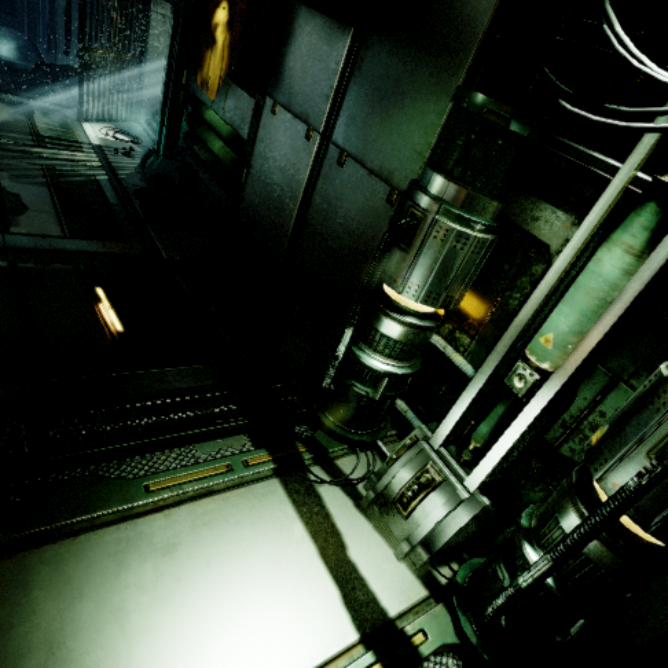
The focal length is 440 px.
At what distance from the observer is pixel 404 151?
437cm

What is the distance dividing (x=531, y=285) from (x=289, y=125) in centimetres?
410

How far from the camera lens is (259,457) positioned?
3710mm

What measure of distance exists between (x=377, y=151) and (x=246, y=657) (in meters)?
4.48

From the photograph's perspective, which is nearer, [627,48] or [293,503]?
[627,48]

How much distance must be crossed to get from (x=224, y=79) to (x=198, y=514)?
22.8 feet

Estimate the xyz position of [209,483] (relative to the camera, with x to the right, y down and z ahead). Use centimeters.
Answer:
(-94, 114, 335)

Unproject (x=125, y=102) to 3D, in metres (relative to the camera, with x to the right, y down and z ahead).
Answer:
(-5.23, -5.85, 11.72)

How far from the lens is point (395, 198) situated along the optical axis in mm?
4499

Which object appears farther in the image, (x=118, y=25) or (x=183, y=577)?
(x=118, y=25)

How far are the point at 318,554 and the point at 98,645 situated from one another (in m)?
1.43

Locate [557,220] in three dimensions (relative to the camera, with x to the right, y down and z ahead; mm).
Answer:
(1652, -832, 3194)

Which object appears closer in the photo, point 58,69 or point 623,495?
point 623,495

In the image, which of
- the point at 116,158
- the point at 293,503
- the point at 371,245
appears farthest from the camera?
the point at 116,158

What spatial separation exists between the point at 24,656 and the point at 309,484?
203 centimetres

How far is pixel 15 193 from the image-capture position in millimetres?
7224

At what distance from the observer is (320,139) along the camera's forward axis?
5450 mm

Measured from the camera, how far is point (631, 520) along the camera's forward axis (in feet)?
6.87

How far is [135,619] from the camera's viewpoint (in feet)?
8.29

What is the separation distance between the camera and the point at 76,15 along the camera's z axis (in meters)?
13.2

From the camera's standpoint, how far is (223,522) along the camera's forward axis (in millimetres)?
3174

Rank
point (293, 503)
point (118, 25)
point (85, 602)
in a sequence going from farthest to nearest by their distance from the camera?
point (118, 25) > point (293, 503) > point (85, 602)

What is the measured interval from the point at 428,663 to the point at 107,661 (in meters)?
1.99
